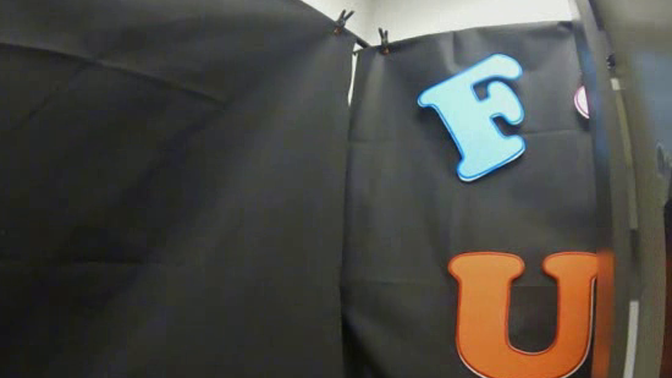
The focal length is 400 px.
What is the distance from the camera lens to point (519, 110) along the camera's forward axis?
0.905 meters

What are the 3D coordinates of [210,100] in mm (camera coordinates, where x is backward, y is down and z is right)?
(-896, -247, -309)

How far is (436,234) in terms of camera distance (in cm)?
95.0

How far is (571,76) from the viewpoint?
2.736ft

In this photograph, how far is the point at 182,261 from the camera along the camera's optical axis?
2.521 ft

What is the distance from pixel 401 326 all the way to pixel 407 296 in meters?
0.089

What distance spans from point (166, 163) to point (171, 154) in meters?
0.025

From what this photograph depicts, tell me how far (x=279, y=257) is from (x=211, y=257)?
180 mm

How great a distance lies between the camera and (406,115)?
1121 mm

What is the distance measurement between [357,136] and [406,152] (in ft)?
0.593

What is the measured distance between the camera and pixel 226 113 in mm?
922

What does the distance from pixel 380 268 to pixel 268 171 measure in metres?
0.408

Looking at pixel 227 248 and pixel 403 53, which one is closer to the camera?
pixel 227 248

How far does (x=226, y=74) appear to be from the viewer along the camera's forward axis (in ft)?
3.073

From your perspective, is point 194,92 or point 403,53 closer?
point 194,92

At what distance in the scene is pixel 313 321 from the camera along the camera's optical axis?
3.104 ft

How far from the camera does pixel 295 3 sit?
1148mm

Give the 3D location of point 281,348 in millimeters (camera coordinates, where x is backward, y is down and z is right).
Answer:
(-859, 417, -147)

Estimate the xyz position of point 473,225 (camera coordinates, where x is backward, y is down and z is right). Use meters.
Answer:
(-0.900, 0.097, 0.332)

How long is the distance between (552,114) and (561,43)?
25.7cm
